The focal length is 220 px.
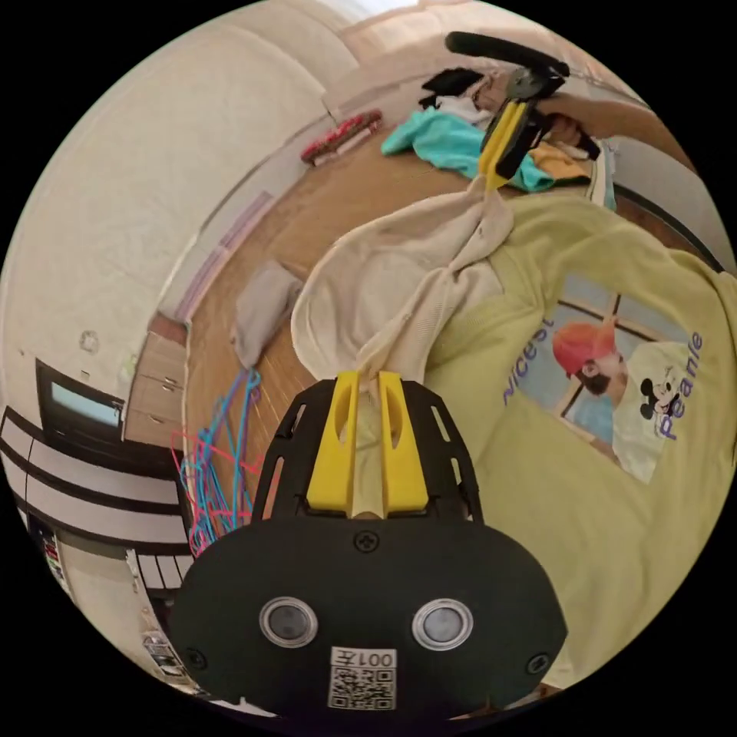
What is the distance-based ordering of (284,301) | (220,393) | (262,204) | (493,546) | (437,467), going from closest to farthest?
(493,546) → (437,467) → (284,301) → (220,393) → (262,204)

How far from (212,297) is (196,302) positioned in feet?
1.417

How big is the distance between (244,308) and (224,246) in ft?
4.345

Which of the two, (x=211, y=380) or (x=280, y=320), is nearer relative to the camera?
(x=280, y=320)

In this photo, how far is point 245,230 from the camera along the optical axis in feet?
4.171

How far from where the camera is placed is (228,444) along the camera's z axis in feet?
1.386

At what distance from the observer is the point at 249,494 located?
33.4cm

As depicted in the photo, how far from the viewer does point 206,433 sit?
492mm

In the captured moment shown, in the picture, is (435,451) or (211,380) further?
(211,380)

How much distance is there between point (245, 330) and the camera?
46.4 cm

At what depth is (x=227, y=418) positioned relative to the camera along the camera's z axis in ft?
1.514

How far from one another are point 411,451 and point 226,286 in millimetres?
1314

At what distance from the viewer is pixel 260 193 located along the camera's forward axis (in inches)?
46.13

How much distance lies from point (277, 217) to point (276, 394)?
3.968ft

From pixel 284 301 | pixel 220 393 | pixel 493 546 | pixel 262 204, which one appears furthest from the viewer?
pixel 262 204

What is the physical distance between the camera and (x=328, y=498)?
6.2 centimetres

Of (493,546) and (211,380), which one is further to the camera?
(211,380)

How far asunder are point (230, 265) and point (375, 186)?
1.184m

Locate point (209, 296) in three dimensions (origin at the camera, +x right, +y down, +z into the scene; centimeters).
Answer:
(-111.6, -53.5, 118.9)

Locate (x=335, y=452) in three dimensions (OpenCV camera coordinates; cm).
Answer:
(-1.3, 2.9, 7.7)

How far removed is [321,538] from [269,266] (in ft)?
2.309

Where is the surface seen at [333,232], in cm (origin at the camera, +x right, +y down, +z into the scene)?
(-10.3, -37.9, 50.1)

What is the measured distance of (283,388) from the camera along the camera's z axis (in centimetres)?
36.5
